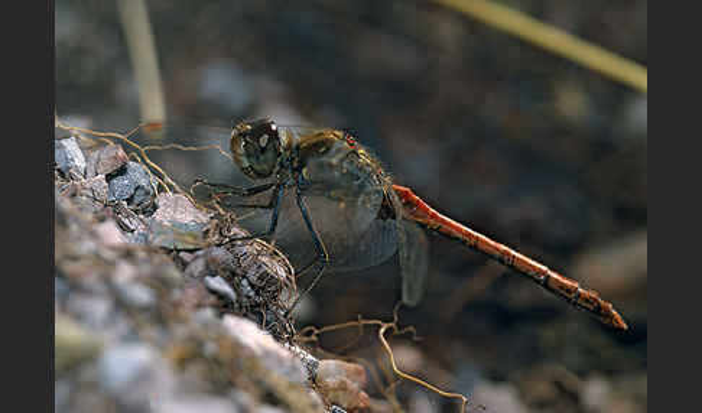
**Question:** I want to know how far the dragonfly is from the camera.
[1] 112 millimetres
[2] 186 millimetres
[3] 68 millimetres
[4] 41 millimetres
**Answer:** 3

